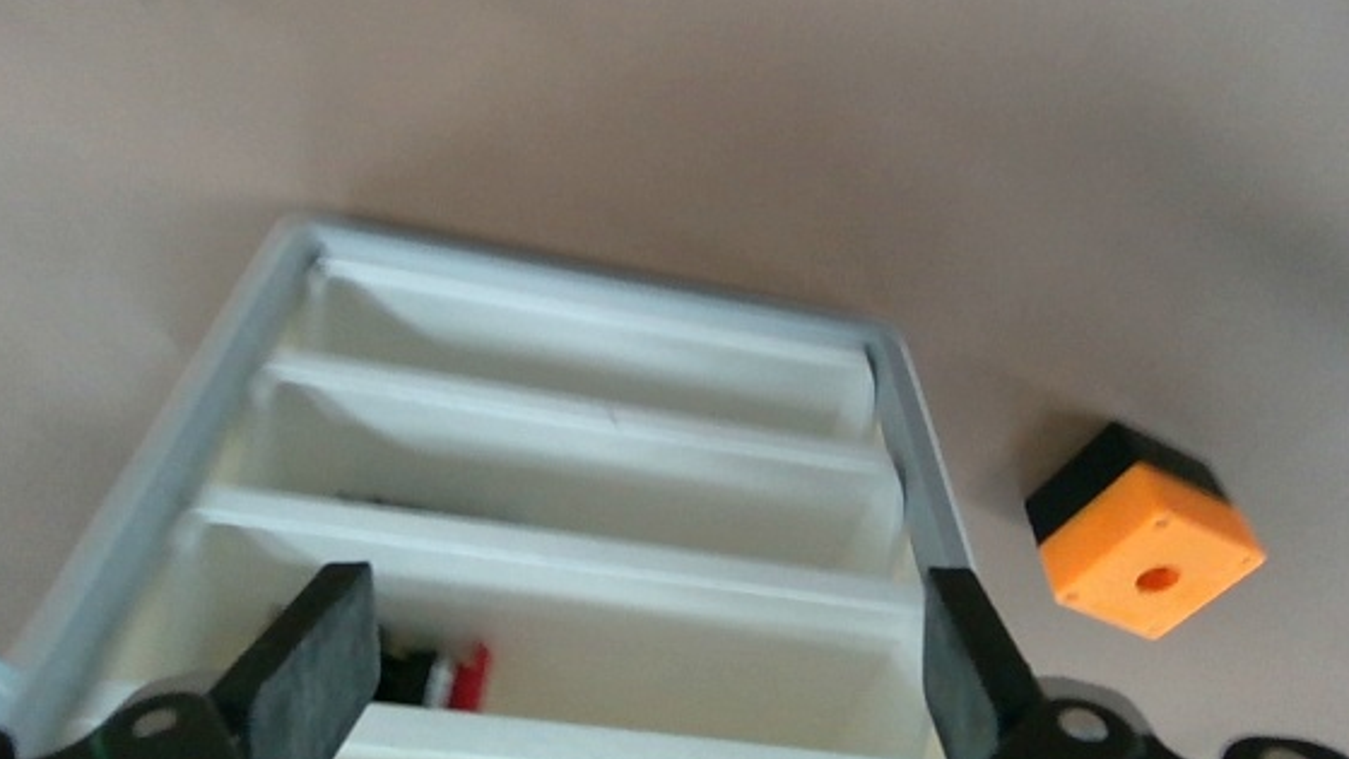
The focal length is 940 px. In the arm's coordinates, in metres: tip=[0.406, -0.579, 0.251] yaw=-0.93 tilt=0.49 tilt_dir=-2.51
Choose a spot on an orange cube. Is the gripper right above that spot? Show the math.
Orange cube: pixel (1138, 526)
Going straight down, the gripper lands at: (679, 71)
Offset right in the image ~ 0.215 m
Offset up in the image ~ -0.212 m
Image right, in the arm's axes = (cos(yaw), sin(yaw)) = (cos(-0.93), sin(-0.93)) = (0.598, -0.802)
Image up, in the arm's axes = (-sin(yaw), cos(yaw)) = (0.802, 0.598)
Move = offset right * image right + offset up * image up = 0.215 * (0.598, -0.802) + (-0.212) * (0.802, 0.598) = (-0.041, -0.299) m
New position = tip + move = (0.406, -0.579) + (-0.041, -0.299) = (0.365, -0.878) m
Distance to move = sqrt((-0.041)**2 + (-0.299)**2) = 0.302 m
Lined up (within 0.02 m)? 0.302 >= 0.02, so no
